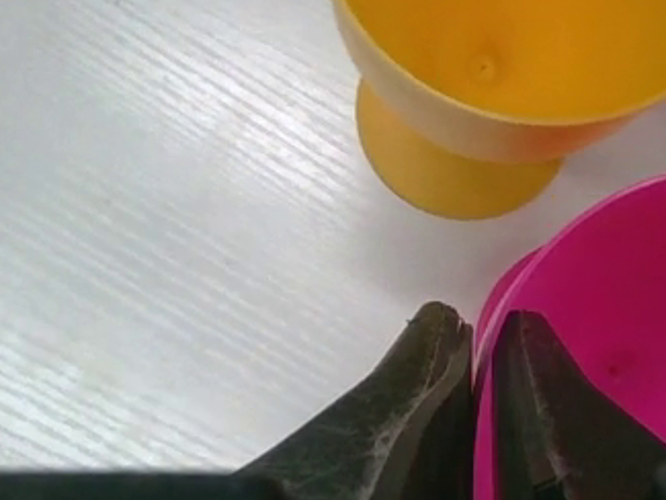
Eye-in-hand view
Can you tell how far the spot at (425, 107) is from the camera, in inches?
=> about 5.8 in
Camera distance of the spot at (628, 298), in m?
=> about 0.149 m
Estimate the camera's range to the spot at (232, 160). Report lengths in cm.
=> about 30.7 cm
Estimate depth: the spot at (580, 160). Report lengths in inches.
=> about 11.8 in
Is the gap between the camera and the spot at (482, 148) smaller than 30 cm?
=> yes
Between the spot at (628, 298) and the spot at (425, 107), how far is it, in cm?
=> about 4.8 cm
